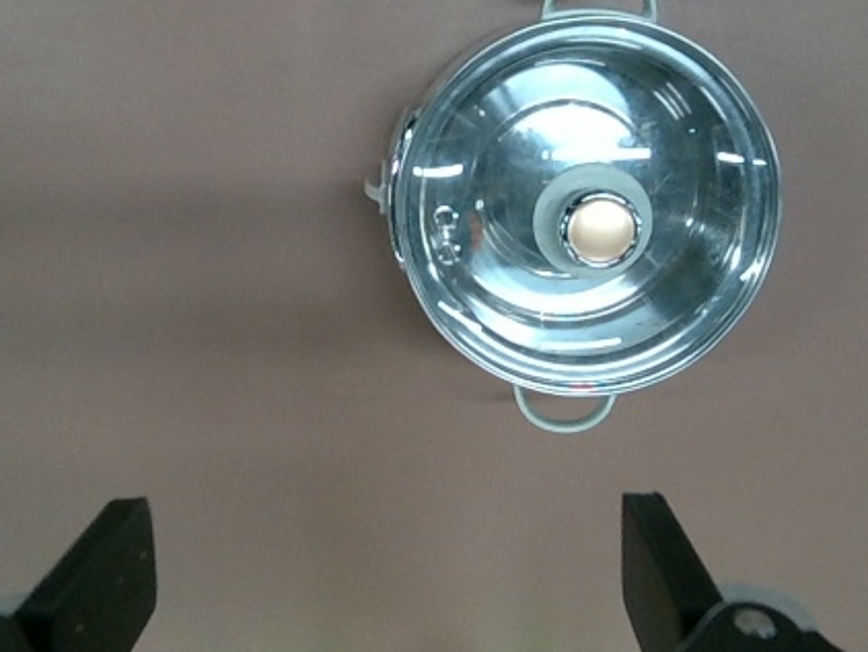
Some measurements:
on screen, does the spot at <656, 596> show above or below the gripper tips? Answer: below
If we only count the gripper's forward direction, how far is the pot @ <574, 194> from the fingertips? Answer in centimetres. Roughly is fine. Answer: 30
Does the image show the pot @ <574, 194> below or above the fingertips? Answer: above
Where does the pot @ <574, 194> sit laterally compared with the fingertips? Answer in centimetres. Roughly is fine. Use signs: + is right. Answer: +9
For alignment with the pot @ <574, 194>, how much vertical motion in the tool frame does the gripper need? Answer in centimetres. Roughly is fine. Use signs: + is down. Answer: -4
